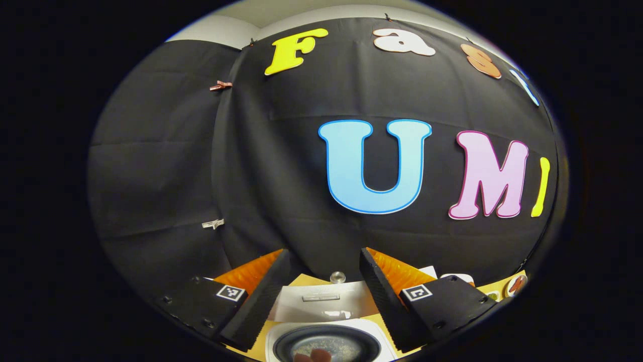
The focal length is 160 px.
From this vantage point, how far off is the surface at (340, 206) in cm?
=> About 47.3 centimeters.
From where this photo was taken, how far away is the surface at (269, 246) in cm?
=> About 60.7 centimeters.
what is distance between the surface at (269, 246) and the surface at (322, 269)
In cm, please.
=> About 24.7 centimeters.
